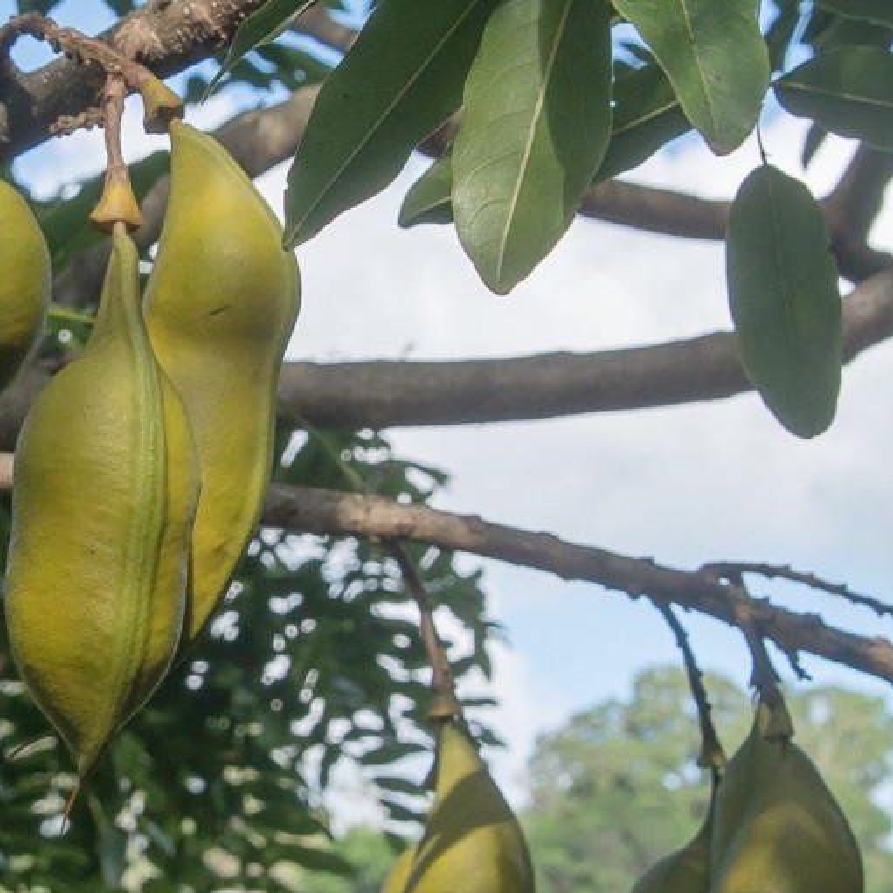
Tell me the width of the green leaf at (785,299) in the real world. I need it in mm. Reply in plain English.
About 35 millimeters, judging by the image.
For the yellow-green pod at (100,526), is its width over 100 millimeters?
no
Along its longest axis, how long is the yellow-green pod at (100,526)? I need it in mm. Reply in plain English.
Roughly 144 millimeters at its longest.
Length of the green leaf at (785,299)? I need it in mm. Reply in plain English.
It measures roughly 88 millimeters.
